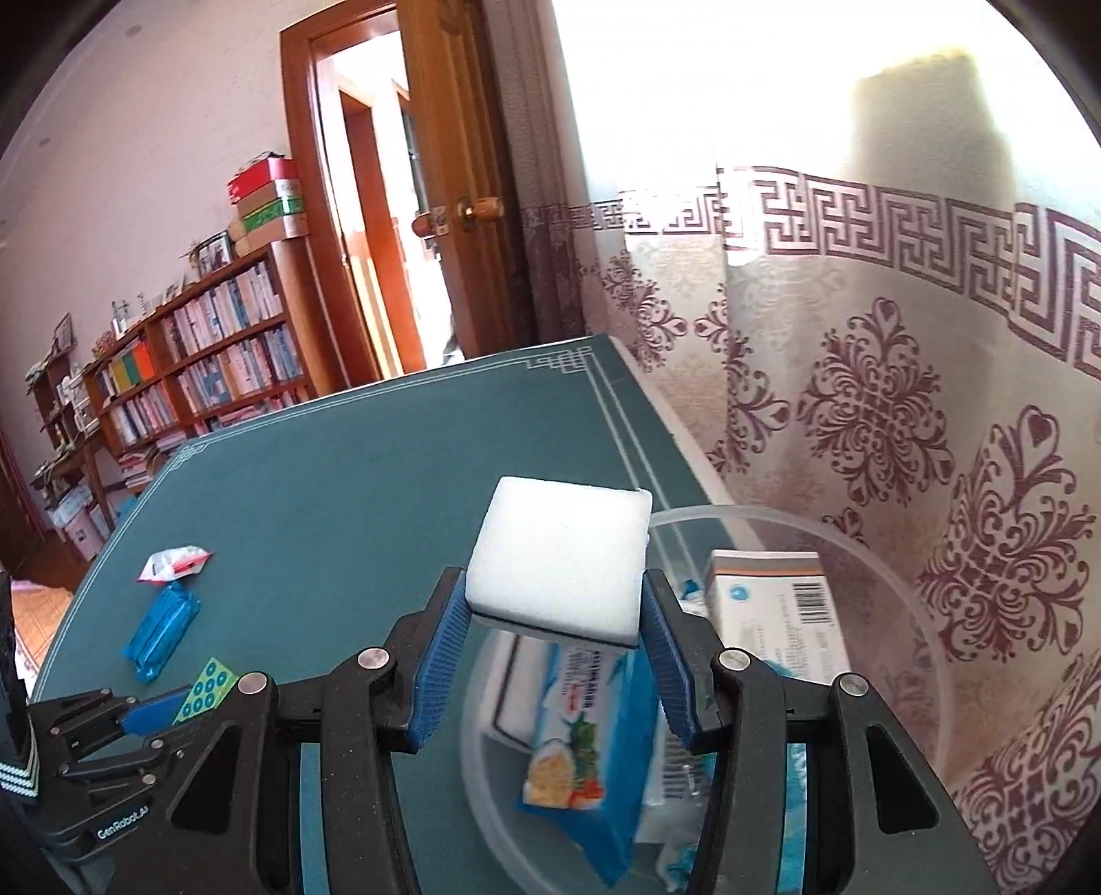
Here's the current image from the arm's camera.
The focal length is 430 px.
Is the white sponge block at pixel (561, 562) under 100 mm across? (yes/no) yes
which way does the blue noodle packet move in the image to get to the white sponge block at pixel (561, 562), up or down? up
